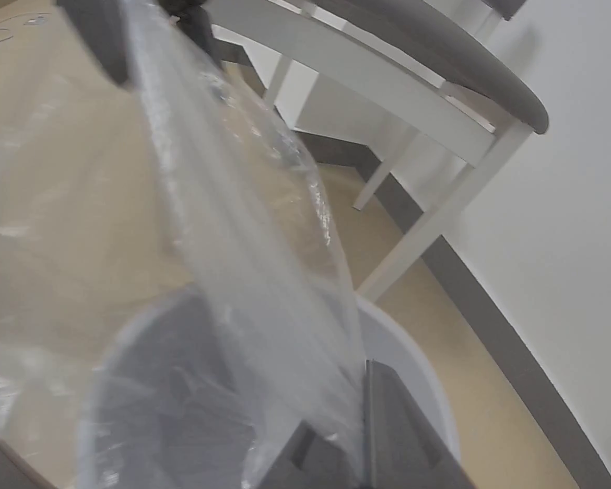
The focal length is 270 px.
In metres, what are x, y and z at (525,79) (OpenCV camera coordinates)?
(0.469, -0.365, 0.402)

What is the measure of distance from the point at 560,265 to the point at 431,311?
30.7 centimetres

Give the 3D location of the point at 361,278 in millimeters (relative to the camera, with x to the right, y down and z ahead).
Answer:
(118, 74, 569)

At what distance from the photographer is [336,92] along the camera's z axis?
2.118 ft

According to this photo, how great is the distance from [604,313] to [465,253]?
34.9 cm

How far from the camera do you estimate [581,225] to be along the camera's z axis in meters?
0.354

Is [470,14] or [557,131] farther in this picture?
[470,14]

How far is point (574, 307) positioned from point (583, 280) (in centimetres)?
6.2

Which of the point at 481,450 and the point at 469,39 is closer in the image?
the point at 469,39

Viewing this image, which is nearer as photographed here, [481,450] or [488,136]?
[488,136]

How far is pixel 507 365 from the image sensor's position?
0.500 metres

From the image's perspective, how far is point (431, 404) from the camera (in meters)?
0.172

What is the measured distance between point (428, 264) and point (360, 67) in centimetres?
59.3

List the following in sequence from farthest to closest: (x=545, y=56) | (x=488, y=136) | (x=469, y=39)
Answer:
(x=545, y=56) → (x=488, y=136) → (x=469, y=39)

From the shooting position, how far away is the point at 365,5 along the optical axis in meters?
0.153

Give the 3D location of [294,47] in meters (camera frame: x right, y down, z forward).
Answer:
(-0.016, -0.173, 0.207)

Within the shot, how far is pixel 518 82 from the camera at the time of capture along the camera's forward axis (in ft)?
0.512

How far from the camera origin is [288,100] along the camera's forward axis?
692mm

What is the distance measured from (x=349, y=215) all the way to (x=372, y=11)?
0.563 m

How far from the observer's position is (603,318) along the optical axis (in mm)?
321

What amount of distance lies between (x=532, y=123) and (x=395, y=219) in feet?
1.964

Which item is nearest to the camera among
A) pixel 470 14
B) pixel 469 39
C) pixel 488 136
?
pixel 469 39

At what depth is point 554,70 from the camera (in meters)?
0.341
